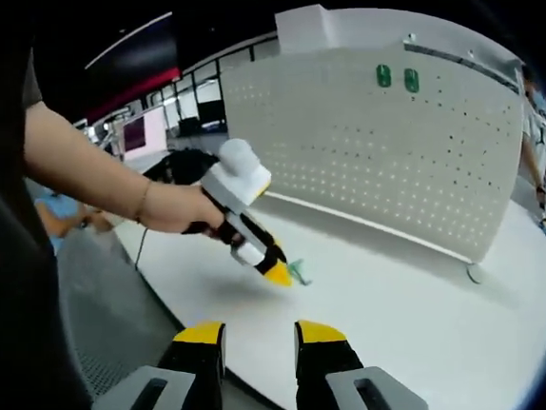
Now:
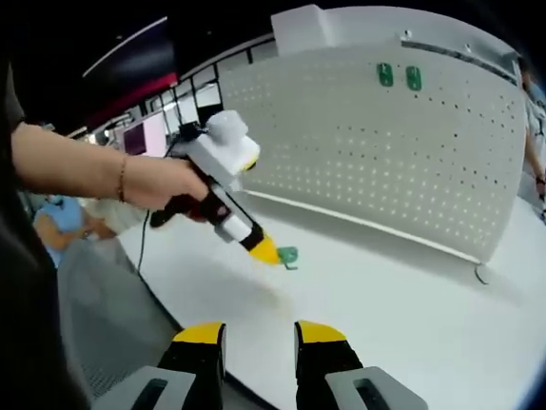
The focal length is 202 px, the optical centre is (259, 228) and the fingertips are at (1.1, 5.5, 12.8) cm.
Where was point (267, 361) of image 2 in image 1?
[265, 357]
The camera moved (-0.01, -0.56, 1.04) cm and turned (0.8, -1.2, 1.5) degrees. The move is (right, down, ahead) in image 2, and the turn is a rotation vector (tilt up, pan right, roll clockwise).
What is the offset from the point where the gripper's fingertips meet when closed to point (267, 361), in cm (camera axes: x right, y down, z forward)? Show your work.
In image 1: (265, 357)
Lens distortion: too large to triangulate
Depth by eye ≈ 21.1 cm
Right of the camera ≈ 1.0 cm
Down from the camera ≈ 16.5 cm
From the fingertips = (right, down, depth) - fingertips = (1.0, 16.5, 21.1) - (1.1, 5.5, 12.8) = (-0.1, 11.0, 8.3) cm
Between the fingers? no
